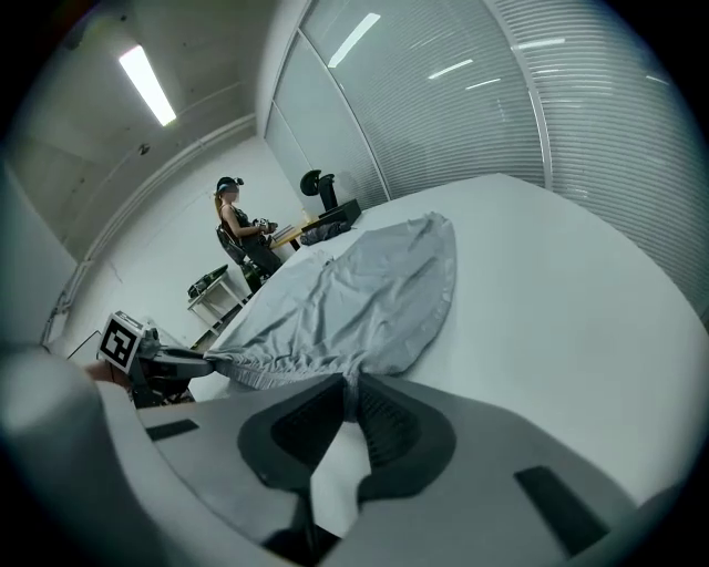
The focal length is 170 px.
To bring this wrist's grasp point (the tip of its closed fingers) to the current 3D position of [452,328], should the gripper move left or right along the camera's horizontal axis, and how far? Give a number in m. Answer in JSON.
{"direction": "right", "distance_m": 0.113}

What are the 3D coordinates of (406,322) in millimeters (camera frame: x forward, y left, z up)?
(191, -61, -43)

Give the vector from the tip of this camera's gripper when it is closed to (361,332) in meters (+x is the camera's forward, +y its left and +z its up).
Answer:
(0.105, -0.016, -0.007)

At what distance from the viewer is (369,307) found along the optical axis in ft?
0.792

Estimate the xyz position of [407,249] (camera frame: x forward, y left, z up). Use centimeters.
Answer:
(32.3, -10.5, 7.4)

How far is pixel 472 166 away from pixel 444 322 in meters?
0.969

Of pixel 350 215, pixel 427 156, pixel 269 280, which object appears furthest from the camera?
pixel 427 156

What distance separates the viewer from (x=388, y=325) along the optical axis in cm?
19.9

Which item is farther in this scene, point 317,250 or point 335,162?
point 335,162

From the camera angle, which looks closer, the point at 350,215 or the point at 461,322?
the point at 461,322

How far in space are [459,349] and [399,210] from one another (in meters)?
0.552

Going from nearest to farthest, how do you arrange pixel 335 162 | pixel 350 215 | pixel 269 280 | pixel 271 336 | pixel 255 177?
pixel 271 336
pixel 269 280
pixel 350 215
pixel 335 162
pixel 255 177

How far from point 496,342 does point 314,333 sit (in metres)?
0.228

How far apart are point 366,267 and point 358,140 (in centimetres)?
132.1

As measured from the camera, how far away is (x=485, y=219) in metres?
0.288

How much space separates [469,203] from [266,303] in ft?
2.069

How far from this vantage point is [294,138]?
1588 mm

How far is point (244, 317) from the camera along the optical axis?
0.461m

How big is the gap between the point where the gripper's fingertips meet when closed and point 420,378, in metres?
0.083

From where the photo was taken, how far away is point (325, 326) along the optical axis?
0.841ft

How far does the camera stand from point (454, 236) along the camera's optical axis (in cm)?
29.2

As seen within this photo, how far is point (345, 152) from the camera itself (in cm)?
125.0

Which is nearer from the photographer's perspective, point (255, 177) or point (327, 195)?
point (327, 195)

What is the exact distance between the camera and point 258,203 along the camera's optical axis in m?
2.435

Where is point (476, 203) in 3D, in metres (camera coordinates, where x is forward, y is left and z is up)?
(0.364, -0.328, 0.224)

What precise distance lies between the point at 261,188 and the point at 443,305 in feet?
10.582

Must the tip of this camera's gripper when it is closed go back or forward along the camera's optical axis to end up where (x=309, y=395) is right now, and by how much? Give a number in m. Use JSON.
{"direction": "back", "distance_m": 0.027}
